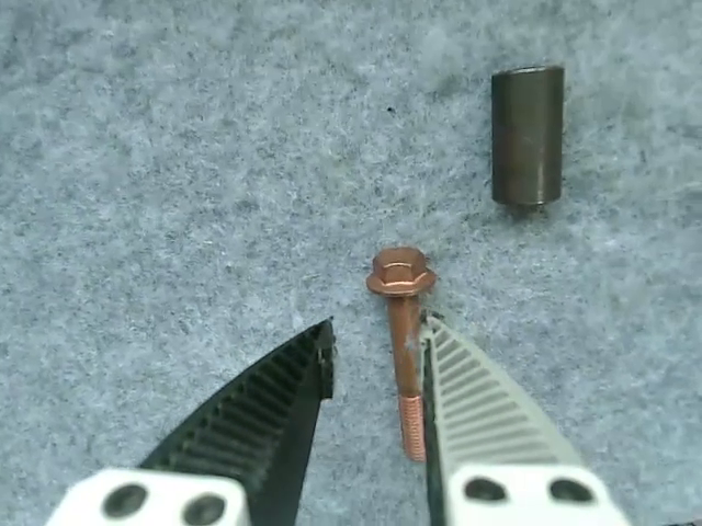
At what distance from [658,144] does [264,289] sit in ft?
0.41

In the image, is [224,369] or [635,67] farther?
[224,369]

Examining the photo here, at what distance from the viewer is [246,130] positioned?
15.2 cm

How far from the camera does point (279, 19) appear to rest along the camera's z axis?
5.60 inches

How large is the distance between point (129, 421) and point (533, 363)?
15.0cm

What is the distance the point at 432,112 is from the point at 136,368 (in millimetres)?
138

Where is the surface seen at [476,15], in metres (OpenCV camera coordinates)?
(0.033, -0.067, 0.134)

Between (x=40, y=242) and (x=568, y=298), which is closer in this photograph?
(x=568, y=298)

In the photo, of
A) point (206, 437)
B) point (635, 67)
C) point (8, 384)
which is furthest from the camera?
point (8, 384)

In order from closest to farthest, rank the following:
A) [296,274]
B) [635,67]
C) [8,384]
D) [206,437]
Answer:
1. [206,437]
2. [635,67]
3. [296,274]
4. [8,384]

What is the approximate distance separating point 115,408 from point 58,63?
0.405 feet

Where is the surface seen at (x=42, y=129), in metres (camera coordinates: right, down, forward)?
(-0.102, -0.044, 0.163)

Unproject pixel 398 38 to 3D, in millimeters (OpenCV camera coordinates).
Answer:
(13, -62, 139)

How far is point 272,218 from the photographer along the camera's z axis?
159mm

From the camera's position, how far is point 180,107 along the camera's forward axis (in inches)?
6.05

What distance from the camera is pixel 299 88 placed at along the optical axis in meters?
0.15

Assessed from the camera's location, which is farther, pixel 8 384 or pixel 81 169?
pixel 8 384

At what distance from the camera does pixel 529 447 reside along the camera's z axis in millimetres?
85

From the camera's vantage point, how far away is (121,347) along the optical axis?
0.18 m

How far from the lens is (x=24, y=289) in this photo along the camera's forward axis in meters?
0.18

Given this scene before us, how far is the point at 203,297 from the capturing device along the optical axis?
0.17 m

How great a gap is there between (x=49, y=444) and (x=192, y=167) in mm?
133

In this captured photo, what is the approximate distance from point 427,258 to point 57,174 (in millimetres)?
126
